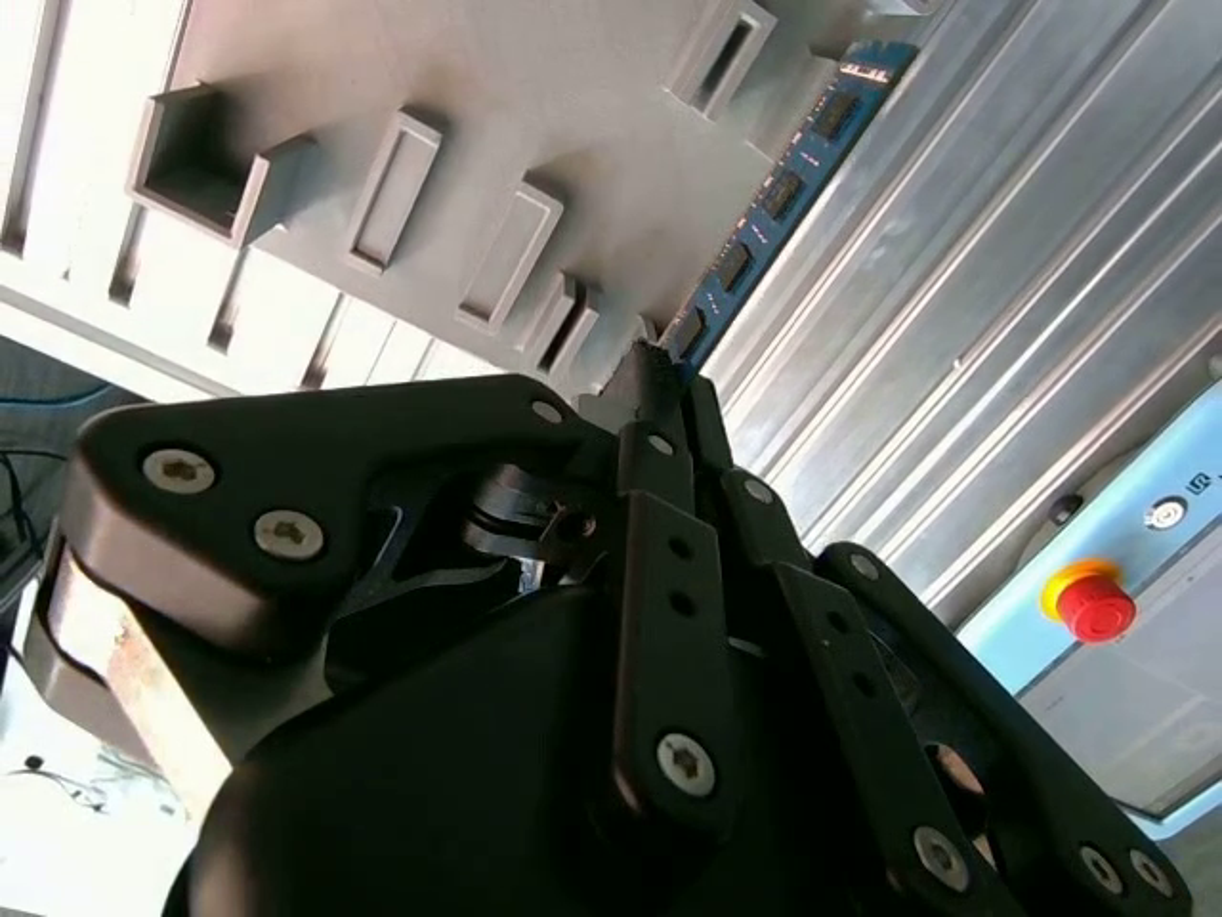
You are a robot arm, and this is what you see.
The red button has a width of 3.0 centimeters.
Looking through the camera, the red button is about 32.5 centimeters away.
